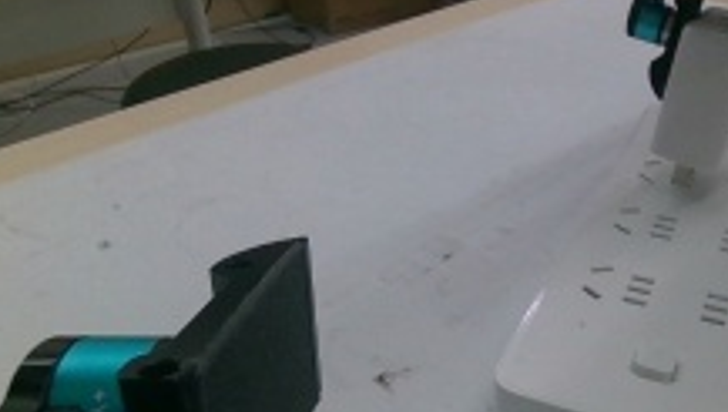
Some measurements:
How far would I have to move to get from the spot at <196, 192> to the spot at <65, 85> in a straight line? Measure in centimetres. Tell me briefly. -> 219.0 cm
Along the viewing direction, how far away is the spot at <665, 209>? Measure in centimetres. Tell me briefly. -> Around 27.0 cm.
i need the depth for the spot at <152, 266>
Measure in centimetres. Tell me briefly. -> 32.3 cm.
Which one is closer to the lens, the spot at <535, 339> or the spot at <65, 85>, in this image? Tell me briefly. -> Closer: the spot at <535, 339>
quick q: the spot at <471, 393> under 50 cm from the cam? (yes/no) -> Yes.
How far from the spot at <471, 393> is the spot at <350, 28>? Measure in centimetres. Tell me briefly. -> My estimate is 258.7 cm.
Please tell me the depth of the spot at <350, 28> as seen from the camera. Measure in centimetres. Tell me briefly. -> I'd estimate 272.9 cm.
